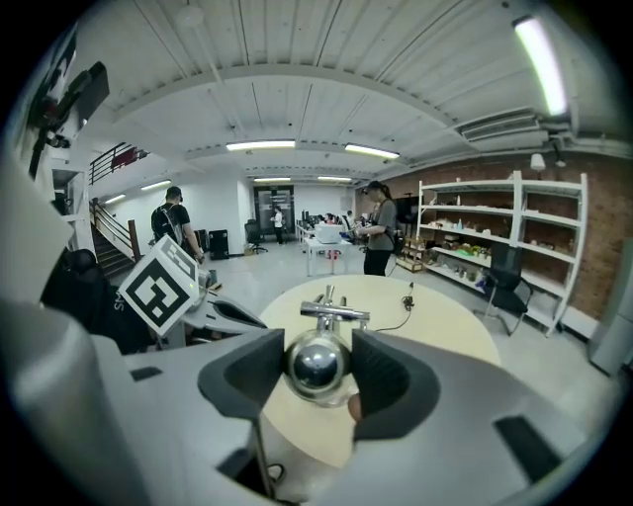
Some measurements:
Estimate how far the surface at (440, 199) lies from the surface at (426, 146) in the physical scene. 1.20 metres or so.
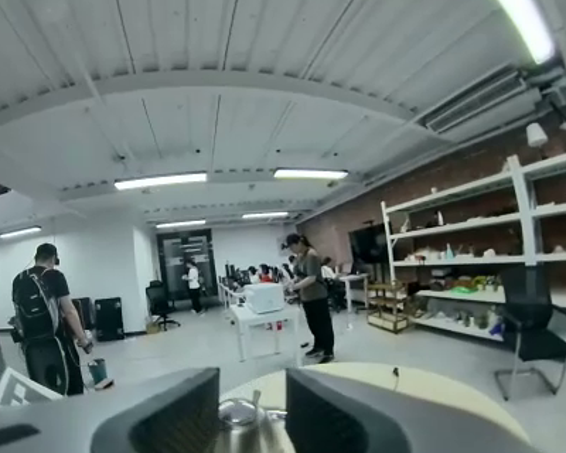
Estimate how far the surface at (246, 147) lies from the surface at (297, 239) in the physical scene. 1.48 metres or so.
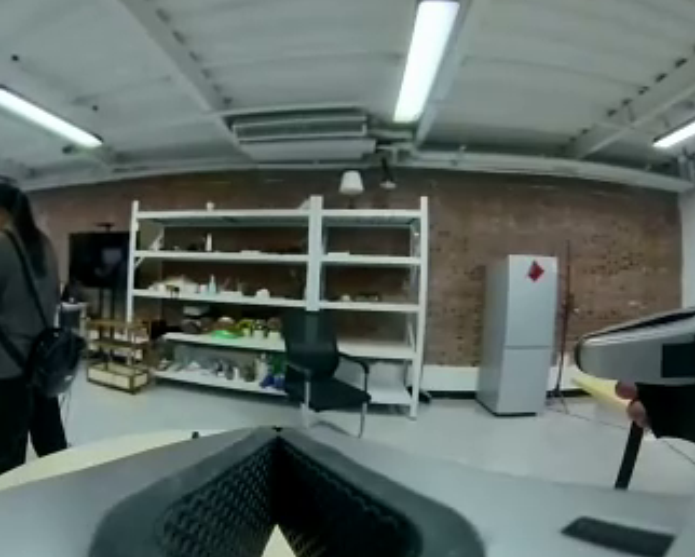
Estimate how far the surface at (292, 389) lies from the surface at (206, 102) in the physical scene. 2.36 metres or so.
